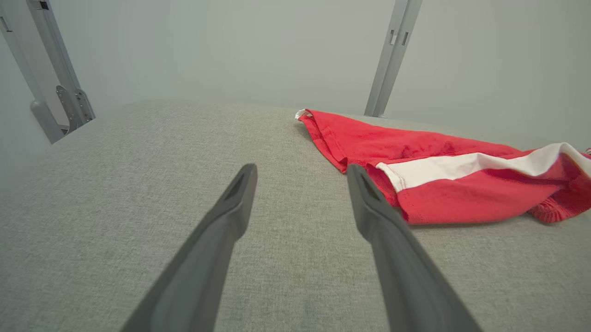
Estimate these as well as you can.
**Out of the surface at (417, 278) and the surface at (380, 164), which is closer in?**
surface at (417, 278)

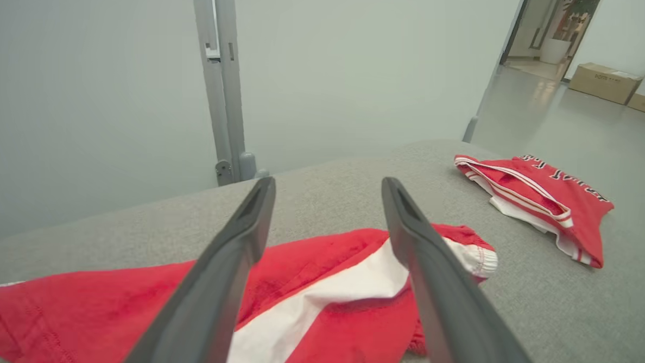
**Out of the surface at (543, 132) and the surface at (376, 83), which is closer in?**
surface at (376, 83)

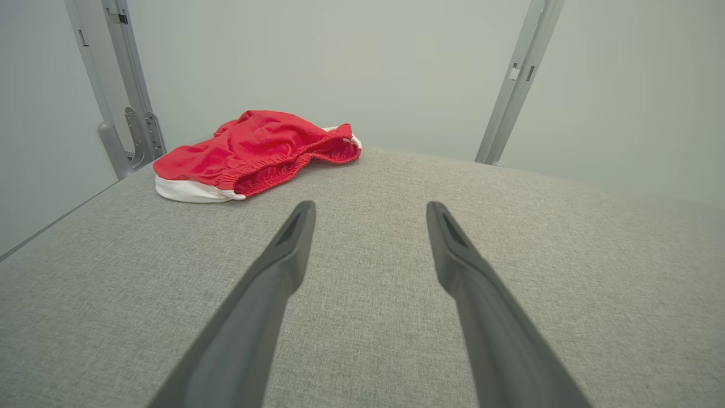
**Out of the surface at (528, 234) and the surface at (369, 318), which is closer in?**
surface at (369, 318)

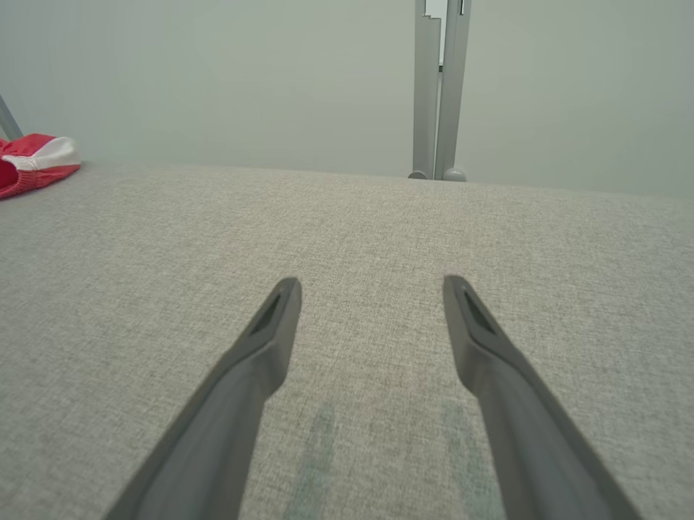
**Out of the surface at (268, 330) and the surface at (325, 451), which is closer in?**
surface at (268, 330)

